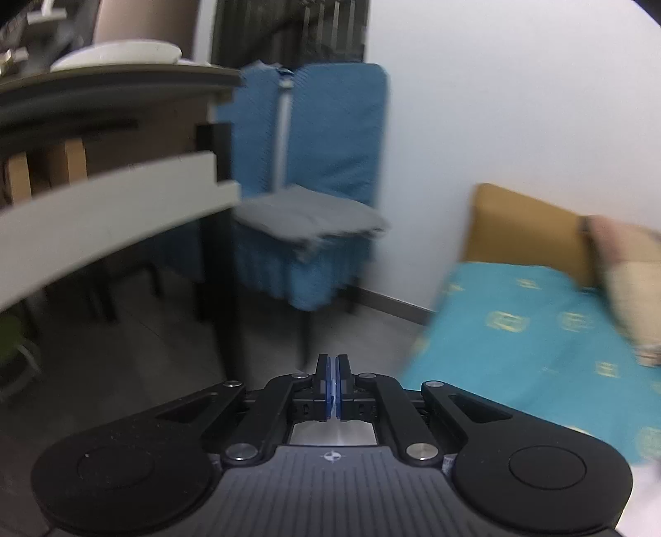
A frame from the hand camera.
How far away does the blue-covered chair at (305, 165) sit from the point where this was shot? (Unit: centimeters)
It's about 102.4 cm away.
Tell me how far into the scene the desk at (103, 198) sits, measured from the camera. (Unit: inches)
Around 9.9 in.
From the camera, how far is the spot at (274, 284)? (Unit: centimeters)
It's about 77.2 cm away.
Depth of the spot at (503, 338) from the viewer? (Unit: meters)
It's 0.435 m away.
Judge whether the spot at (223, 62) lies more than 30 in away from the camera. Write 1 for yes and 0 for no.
1
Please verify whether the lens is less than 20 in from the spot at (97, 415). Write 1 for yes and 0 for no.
0
